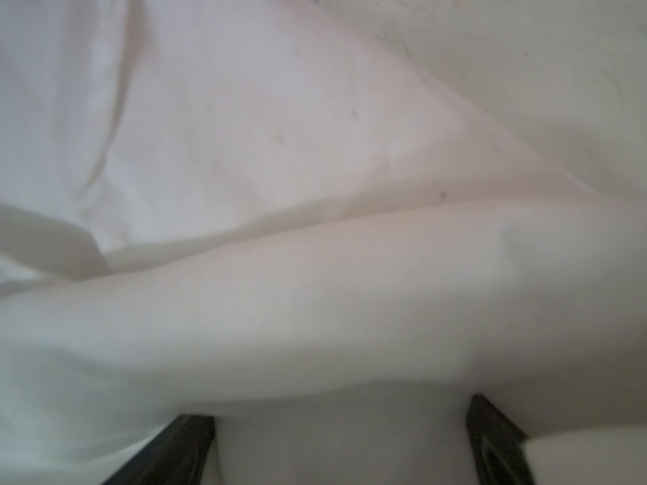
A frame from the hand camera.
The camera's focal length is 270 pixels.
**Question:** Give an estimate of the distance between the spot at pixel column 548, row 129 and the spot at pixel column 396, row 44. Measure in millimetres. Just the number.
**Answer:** 109

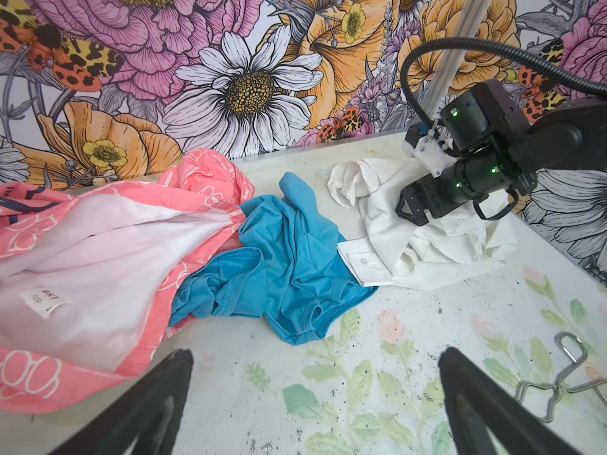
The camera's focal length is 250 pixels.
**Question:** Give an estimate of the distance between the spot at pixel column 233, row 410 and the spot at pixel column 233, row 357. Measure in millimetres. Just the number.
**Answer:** 54

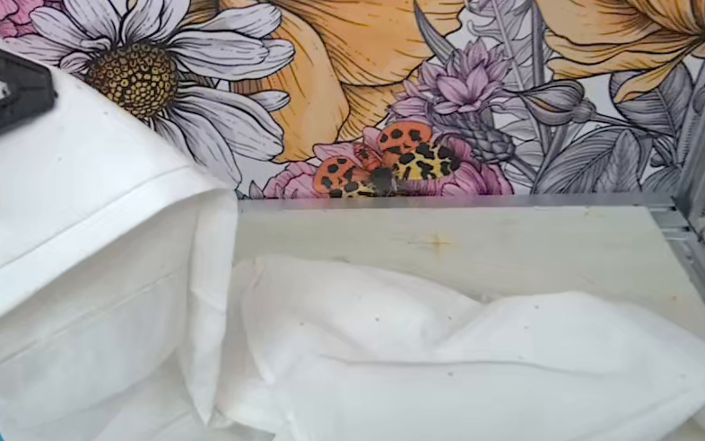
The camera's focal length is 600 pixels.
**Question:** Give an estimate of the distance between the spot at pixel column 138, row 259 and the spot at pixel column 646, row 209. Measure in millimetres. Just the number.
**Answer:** 542

